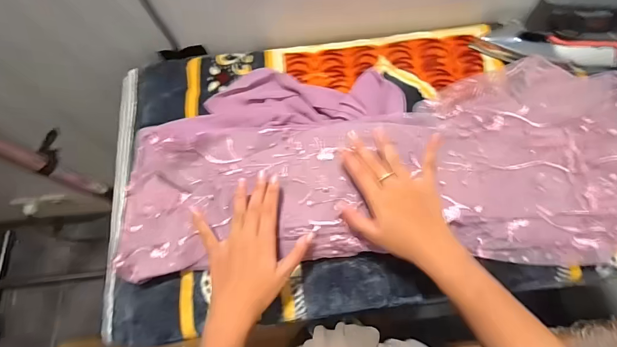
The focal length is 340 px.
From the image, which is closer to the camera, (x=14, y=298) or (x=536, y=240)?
(x=536, y=240)

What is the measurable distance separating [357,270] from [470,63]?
1.182 ft

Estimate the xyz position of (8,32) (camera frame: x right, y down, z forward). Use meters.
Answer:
(-0.453, -0.215, 0.552)

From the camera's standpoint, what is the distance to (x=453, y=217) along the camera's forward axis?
39.4cm

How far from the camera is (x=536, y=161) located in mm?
412

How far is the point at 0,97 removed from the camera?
589 millimetres

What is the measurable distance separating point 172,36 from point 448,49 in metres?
0.437

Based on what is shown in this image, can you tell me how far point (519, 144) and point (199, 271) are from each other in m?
0.442

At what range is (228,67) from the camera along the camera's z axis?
0.551 metres

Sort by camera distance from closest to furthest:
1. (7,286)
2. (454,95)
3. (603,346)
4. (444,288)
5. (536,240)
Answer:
(444,288) < (536,240) < (454,95) < (603,346) < (7,286)

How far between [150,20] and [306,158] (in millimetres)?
325

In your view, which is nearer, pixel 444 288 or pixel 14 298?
pixel 444 288

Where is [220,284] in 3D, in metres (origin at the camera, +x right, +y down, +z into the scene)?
(-0.090, 0.115, 0.362)

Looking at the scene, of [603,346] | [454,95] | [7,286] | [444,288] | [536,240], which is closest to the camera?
[444,288]

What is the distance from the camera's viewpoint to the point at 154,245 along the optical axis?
17.02 inches

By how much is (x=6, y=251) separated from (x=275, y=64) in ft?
5.227

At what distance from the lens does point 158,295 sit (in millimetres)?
432

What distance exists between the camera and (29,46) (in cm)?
58.2

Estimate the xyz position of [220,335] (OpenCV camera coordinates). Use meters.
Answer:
(-0.085, 0.159, 0.344)

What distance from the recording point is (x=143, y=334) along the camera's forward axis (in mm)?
428

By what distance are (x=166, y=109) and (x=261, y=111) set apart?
149 mm

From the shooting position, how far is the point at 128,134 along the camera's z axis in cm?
53.2

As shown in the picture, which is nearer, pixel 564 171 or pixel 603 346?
pixel 564 171
